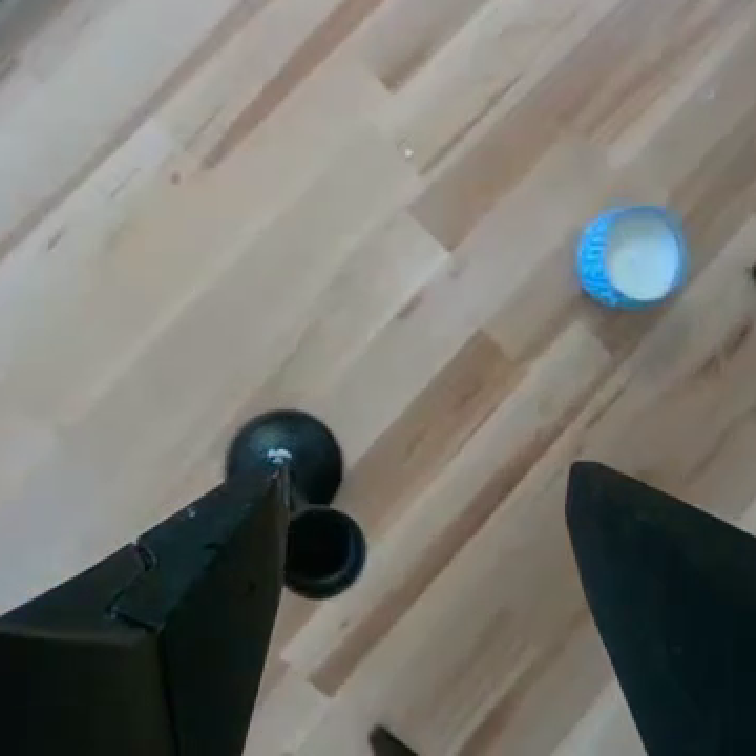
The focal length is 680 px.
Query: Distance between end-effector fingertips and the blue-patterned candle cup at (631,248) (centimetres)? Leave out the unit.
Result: 35.5
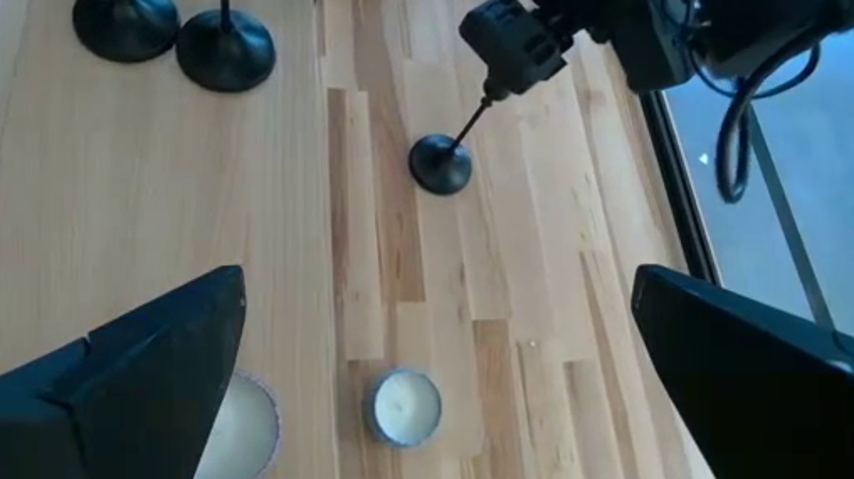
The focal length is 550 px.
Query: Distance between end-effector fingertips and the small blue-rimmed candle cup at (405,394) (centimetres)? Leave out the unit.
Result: 38.0
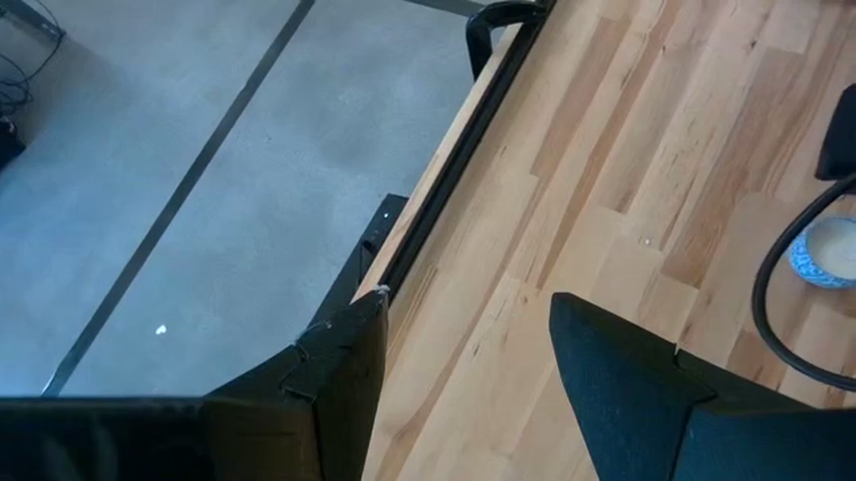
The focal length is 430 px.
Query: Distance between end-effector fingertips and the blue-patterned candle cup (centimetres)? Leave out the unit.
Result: 43.3
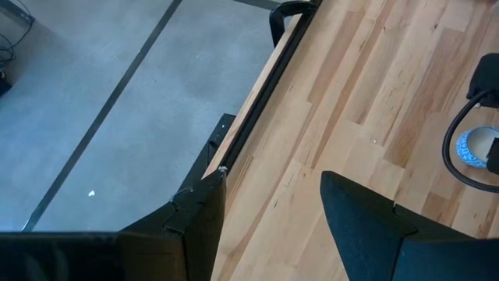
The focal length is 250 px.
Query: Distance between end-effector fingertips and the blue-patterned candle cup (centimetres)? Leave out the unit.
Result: 43.8
